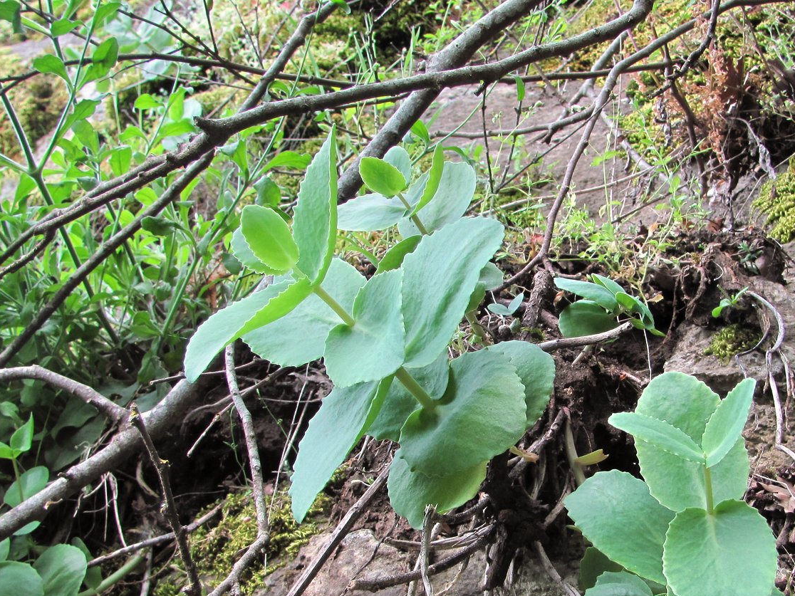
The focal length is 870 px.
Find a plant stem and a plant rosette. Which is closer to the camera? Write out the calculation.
Plant stem: at (110, 578), depth ≈ 50.0 cm
Plant rosette: at (386, 329), depth ≈ 30.9 cm
Compare the depths: 30.9 < 50.0
Closer: plant rosette
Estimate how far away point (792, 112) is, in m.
0.631
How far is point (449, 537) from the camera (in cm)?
41.8
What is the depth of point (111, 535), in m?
0.549
